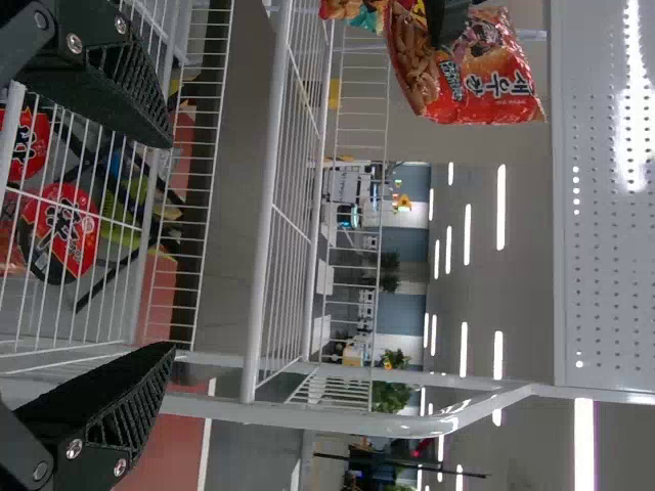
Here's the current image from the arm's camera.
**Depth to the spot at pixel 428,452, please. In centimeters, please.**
About 585.4 cm from the camera.

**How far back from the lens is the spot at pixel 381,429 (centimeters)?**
The depth is 31.2 cm.

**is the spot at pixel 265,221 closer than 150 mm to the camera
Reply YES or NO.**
NO

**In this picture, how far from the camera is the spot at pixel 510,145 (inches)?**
81.7 in.

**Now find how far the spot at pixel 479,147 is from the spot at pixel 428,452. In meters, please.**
Just about 5.199 m.

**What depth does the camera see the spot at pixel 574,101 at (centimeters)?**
The depth is 59.3 cm.

